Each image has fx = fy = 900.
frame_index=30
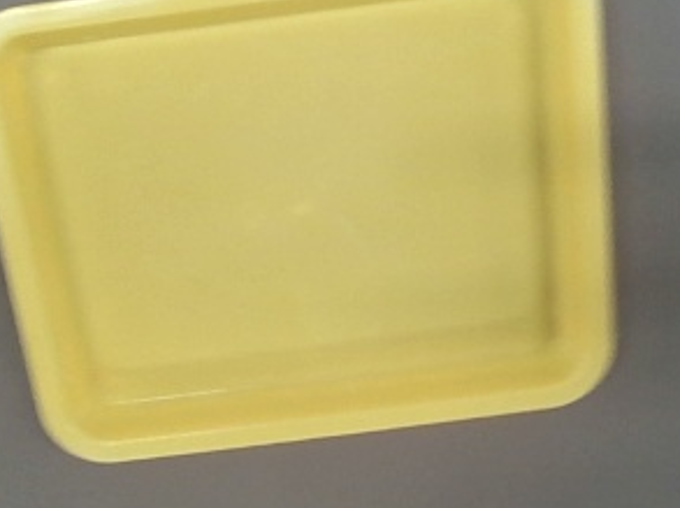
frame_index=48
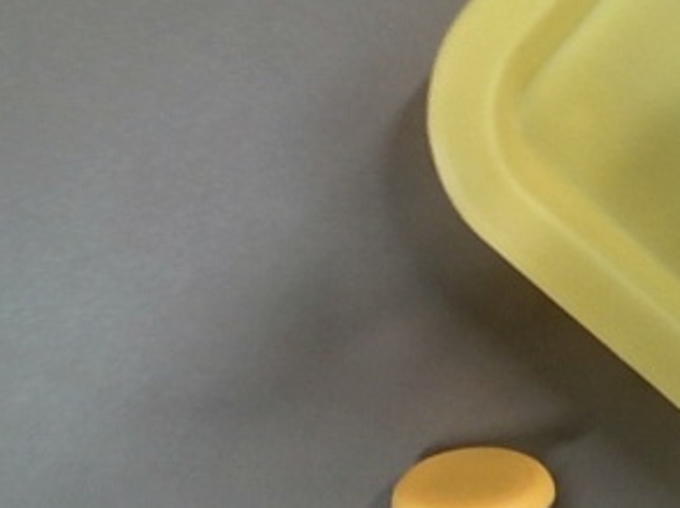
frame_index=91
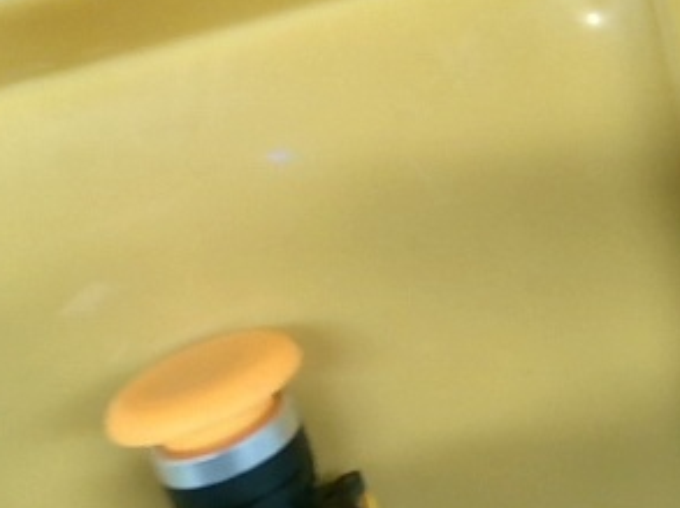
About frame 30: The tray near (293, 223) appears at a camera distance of 520 mm.
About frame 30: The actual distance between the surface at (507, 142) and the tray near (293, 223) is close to 130 mm.
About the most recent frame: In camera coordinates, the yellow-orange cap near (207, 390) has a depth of 168 mm.
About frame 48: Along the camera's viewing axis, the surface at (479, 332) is 235 mm out.
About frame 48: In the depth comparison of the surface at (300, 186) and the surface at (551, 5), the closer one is the surface at (551, 5).
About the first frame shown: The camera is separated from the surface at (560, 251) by 527 mm.
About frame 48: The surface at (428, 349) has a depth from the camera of 236 mm.
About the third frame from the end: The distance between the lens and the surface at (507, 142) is 511 mm.
